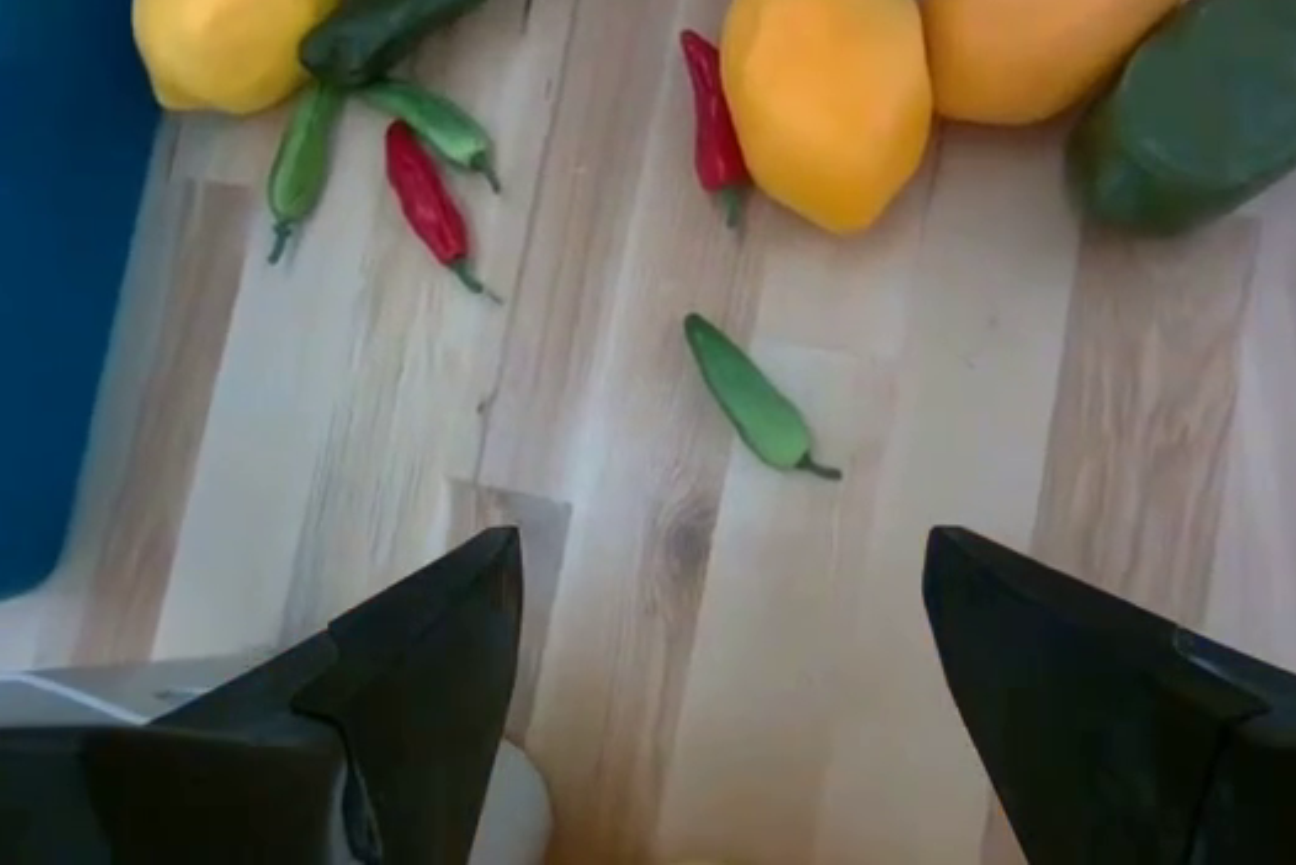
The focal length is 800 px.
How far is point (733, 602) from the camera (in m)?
0.234
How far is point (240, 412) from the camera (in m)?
0.267
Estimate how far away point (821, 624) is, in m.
0.230
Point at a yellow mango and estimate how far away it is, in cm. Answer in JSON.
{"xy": [821, 43], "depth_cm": 19.8}
